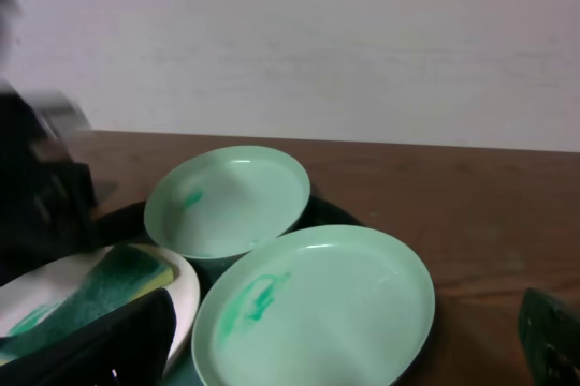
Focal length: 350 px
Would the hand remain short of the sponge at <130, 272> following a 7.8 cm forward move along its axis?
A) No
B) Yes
B)
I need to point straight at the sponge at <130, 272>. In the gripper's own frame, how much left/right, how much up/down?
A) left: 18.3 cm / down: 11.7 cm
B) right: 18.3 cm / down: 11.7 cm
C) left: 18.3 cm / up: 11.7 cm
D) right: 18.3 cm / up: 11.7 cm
A)
